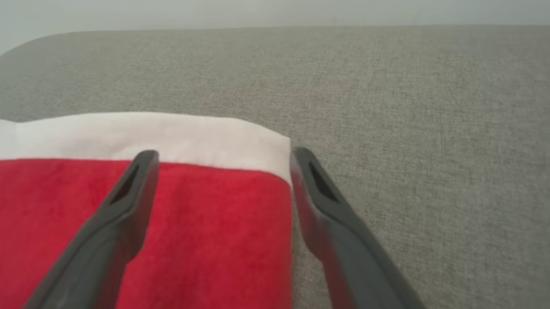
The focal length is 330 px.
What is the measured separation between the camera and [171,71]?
263 millimetres

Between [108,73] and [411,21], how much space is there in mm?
346

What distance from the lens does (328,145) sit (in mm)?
180

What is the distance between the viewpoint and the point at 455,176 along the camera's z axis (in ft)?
0.518

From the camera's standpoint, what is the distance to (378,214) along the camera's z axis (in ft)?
0.491

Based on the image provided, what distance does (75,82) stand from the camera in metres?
0.277

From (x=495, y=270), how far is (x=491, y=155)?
56 millimetres

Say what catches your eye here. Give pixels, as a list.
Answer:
- garment (202, 260)

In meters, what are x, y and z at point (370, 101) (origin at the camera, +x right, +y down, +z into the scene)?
(0.056, -0.031, 0.200)

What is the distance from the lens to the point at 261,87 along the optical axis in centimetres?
22.6

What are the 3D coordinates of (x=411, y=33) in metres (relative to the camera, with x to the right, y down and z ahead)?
(0.106, -0.095, 0.264)

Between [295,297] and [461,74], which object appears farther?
[461,74]

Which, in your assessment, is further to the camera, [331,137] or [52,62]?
[52,62]

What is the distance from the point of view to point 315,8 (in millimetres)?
428

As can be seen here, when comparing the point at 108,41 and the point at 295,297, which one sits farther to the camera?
the point at 108,41

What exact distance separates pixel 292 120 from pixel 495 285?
0.116 meters

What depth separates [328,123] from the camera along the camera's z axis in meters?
0.192

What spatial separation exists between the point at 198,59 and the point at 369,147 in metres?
0.166
